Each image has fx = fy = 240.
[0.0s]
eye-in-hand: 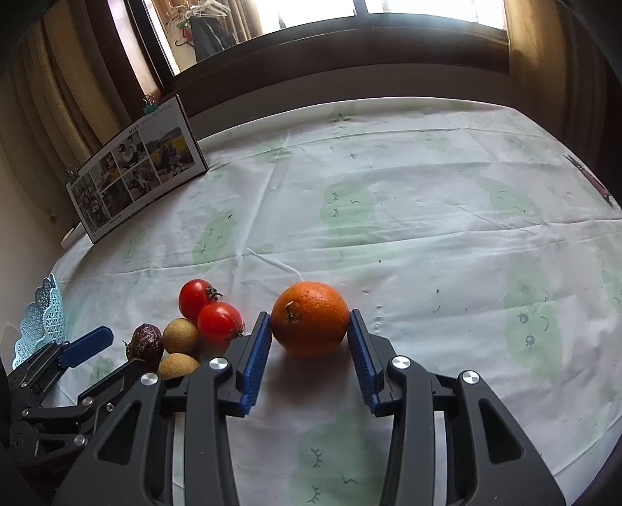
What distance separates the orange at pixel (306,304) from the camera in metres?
Its depth is about 0.107 m.
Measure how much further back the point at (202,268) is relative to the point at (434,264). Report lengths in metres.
The gap is 0.055 m.
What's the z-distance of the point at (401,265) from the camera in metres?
The camera is 0.144 m from the point at (401,265).
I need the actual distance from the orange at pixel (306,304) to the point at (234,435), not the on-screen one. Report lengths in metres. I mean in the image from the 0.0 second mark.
Around 0.086 m, point to point.
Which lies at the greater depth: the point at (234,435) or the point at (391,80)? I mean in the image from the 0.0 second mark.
The point at (391,80) lies farther out.
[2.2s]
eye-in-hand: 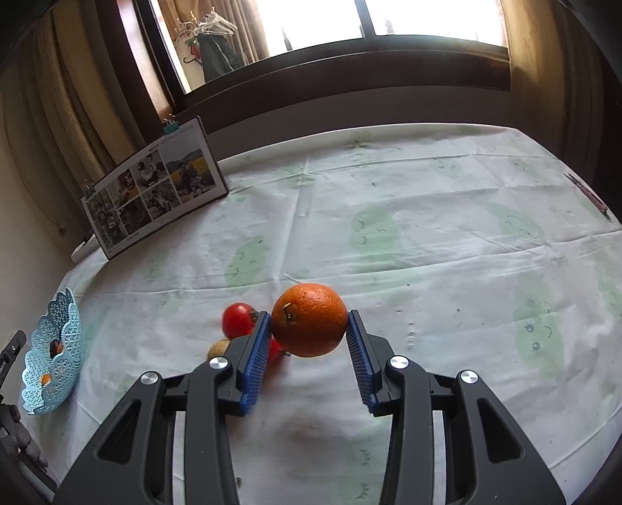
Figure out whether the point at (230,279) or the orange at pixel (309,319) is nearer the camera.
That's the orange at pixel (309,319).
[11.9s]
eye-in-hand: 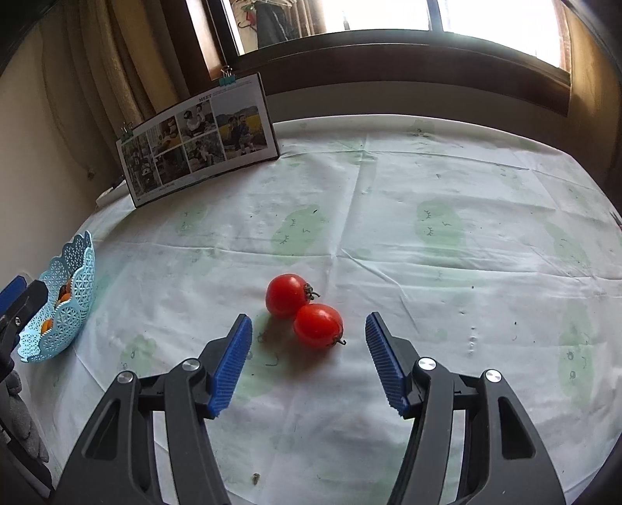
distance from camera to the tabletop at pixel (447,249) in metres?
I'd say 0.164 m.
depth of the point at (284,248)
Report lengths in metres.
I'd estimate 0.202 m.
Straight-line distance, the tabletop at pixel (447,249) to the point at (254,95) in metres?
Looks like 0.325 m.
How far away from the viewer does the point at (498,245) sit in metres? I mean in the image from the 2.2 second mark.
0.161 m from the camera.
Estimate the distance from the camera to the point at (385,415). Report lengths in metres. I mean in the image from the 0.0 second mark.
Estimated at 0.064 m.
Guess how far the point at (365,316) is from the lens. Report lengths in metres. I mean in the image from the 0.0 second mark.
Roughly 0.129 m from the viewpoint.
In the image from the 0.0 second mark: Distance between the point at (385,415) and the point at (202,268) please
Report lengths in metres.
They're about 0.178 m apart.
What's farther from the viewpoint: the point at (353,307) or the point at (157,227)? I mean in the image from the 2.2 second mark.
The point at (157,227) is more distant.
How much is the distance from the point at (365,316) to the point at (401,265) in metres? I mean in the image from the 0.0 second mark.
~0.041 m
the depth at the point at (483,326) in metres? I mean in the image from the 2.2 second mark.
Looks like 0.124 m.
